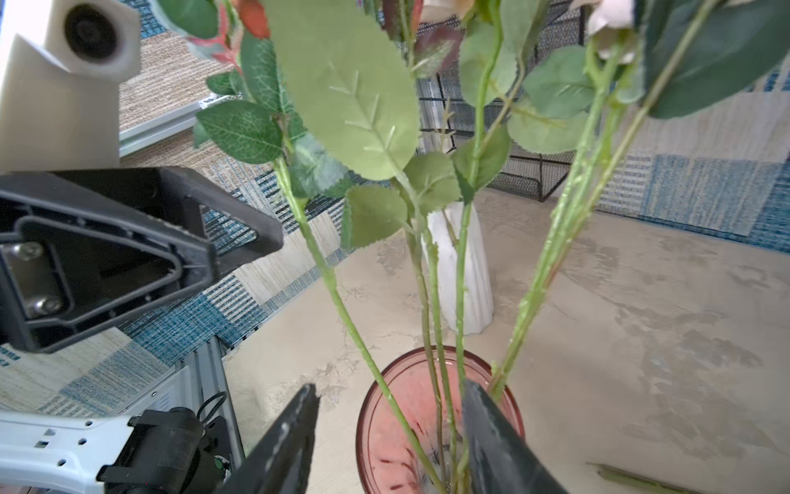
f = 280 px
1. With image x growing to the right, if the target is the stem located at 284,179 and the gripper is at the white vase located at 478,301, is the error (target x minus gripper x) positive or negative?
negative
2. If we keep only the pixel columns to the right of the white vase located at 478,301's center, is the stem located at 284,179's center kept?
no
